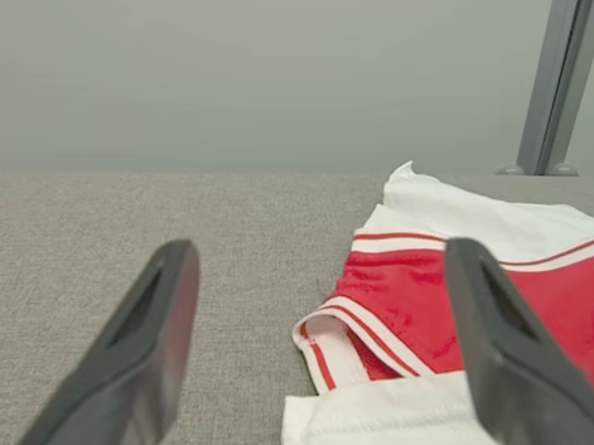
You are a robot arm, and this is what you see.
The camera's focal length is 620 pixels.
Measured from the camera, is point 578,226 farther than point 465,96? No
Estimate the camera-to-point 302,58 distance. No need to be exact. Around 28 in
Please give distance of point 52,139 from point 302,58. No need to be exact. Around 12 in
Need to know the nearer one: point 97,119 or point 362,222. Point 362,222
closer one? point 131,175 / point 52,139 Point 131,175
